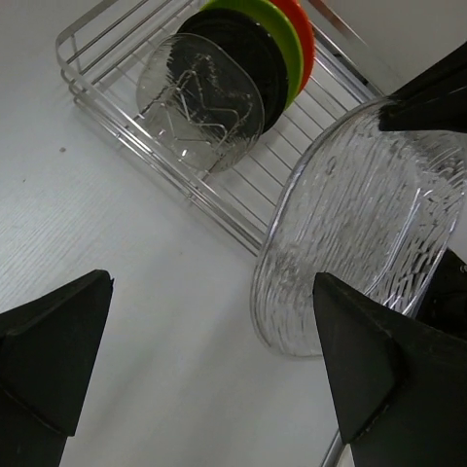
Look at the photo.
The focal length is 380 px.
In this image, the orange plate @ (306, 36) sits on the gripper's right.
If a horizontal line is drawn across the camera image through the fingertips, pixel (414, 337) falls below it.
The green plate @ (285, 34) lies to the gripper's right.
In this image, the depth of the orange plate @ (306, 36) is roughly 42.4 cm.
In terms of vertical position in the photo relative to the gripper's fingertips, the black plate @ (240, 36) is further up.
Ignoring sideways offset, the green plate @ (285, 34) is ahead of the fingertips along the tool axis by 35.0 cm.
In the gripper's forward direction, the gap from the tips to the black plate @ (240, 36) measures 34.2 cm.
